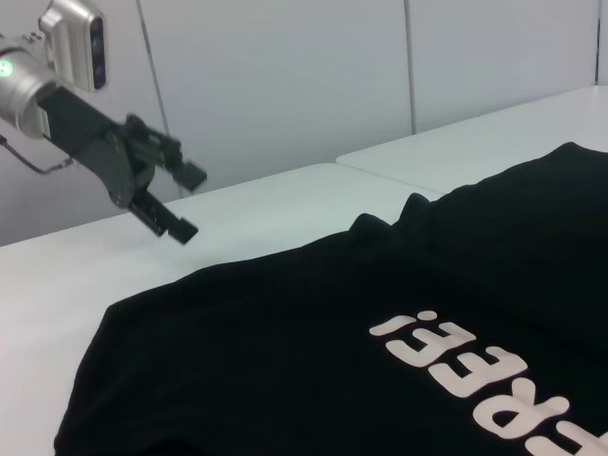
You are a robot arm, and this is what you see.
the point at x=82, y=169 or the point at x=567, y=342 in front: point at x=567, y=342
the point at x=27, y=273 camera depth (meters): 0.611
depth to the point at x=140, y=348 (meters): 0.422
nearer the camera, the point at x=473, y=299 or the point at x=531, y=141: point at x=473, y=299
depth at the point at x=280, y=235 (meters): 0.628
